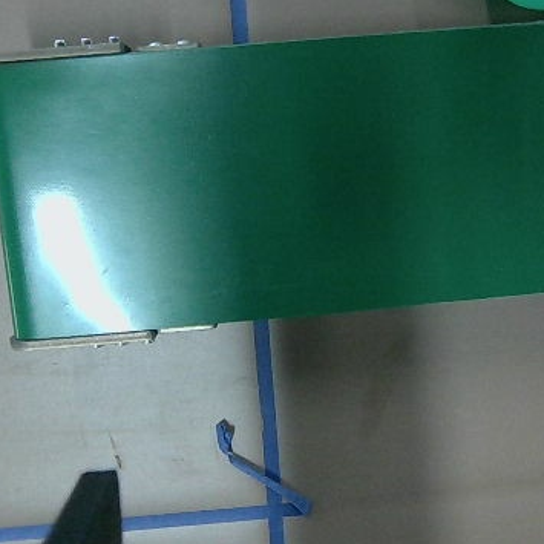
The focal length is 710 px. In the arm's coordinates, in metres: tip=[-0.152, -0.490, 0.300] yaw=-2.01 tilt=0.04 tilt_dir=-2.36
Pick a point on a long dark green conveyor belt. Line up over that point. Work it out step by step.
Long dark green conveyor belt: pixel (376, 172)
Spot straight below the gripper: (292, 277)
Gap right in the image ≈ 0.046 m
Gap up in the image ≈ 0.057 m
Image right, in the arm's axes = (cos(yaw), sin(yaw)) = (cos(-2.01), sin(-2.01)) = (-0.425, -0.905)
Image up, in the arm's axes = (-sin(yaw), cos(yaw)) = (0.905, -0.425)
Move = gap right · image right + gap up · image up = 0.046 · (-0.425, -0.905) + 0.057 · (0.905, -0.425) = (0.032, -0.066) m
Goal = tip + move = (-0.152, -0.490) + (0.032, -0.066) = (-0.120, -0.556) m
Distance to move = √(0.032² + (-0.066)²) = 0.073 m
Lined up already (within 0.02 m)? 0.073 ≥ 0.02, so no
